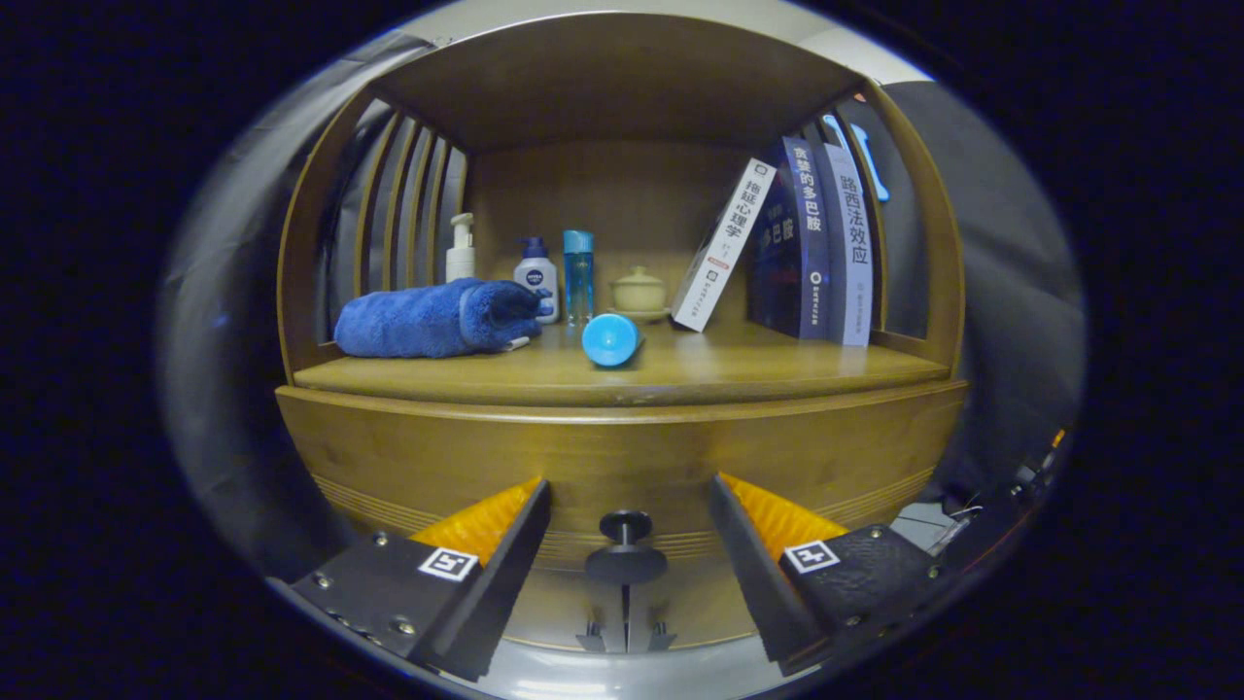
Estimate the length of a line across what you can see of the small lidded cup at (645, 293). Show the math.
True size ~ 6.7 cm
Edge pixels: (613, 299), (666, 290)
Apparent size = sqrt((666 - 613)**2 + (299 - 290)**2) = 54 px
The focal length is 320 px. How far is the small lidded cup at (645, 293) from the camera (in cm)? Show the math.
Distance from the camera = focal length * true size / apparent size = 320 * 6.7 / 54 = 39.7 cm
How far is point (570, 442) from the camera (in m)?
0.14
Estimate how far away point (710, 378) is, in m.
0.16
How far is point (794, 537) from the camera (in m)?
0.08
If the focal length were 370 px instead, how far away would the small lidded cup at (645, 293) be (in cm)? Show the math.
Distance from the camera = focal length * true size / apparent size = 370 * 6.7 / 54 = 45.9 cm
